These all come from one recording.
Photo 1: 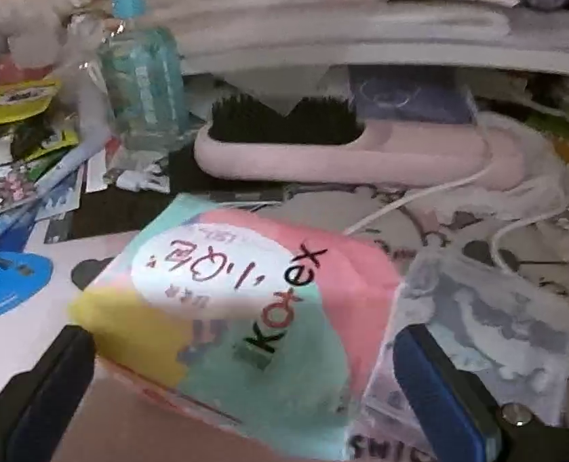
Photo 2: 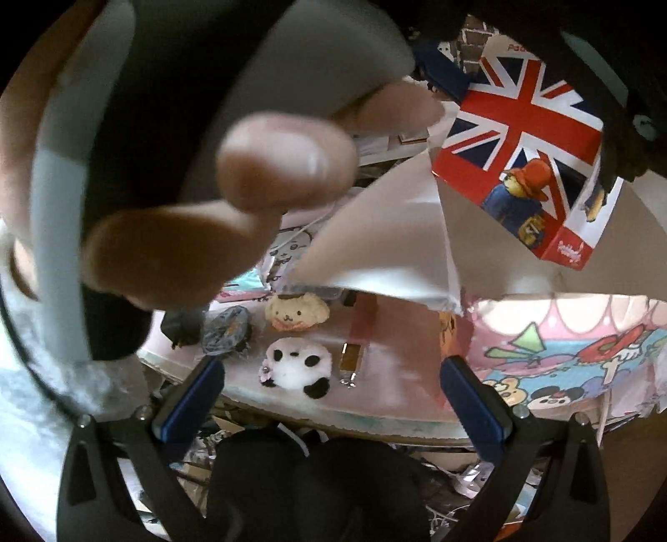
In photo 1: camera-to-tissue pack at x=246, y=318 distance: 0.107 meters
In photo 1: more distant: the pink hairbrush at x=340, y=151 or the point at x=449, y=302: The pink hairbrush at x=340, y=151
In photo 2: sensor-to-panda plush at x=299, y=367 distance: 0.194 meters
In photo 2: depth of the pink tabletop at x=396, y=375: 0.197 meters
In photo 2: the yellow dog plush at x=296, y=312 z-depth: 0.240 meters
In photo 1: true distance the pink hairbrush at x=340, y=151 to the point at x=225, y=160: 0.062 meters
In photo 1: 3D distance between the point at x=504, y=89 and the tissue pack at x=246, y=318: 0.277 meters
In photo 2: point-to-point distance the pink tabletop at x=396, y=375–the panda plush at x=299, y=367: 0.080 meters
